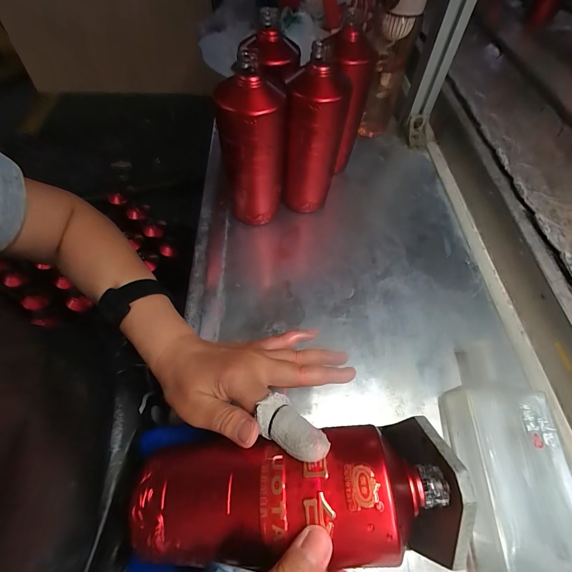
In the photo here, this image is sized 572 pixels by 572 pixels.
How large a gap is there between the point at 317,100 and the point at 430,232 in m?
0.28

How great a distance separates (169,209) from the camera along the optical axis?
165.0 cm

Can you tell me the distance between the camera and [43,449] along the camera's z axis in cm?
21.1

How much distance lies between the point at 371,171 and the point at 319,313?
0.33 meters

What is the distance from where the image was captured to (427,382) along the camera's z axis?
37.0cm

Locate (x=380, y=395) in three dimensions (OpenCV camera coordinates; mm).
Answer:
(111, 130, 359)

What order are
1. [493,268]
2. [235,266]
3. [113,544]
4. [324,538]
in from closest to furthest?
[324,538] < [113,544] < [235,266] < [493,268]

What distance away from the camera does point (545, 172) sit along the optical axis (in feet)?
1.81

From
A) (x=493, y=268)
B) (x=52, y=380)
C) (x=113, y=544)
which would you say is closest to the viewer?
(x=52, y=380)

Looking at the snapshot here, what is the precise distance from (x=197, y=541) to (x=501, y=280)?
20.81 inches

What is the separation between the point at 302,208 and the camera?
49.5 centimetres

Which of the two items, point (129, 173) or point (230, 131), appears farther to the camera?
point (129, 173)

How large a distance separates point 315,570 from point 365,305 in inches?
11.73

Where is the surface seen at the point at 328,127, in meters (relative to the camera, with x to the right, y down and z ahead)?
(0.054, -0.199, 0.381)

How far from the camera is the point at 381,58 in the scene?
589 mm

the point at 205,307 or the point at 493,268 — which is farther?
the point at 493,268

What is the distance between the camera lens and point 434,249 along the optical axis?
0.48 m

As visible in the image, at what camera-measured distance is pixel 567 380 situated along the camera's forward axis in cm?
37.4

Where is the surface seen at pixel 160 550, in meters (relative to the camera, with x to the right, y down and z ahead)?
(-0.084, 0.176, 0.202)

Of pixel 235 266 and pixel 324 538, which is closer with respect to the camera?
pixel 324 538

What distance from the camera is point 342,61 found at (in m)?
0.41

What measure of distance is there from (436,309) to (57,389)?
43.9cm

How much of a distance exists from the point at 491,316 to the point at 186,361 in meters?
0.40
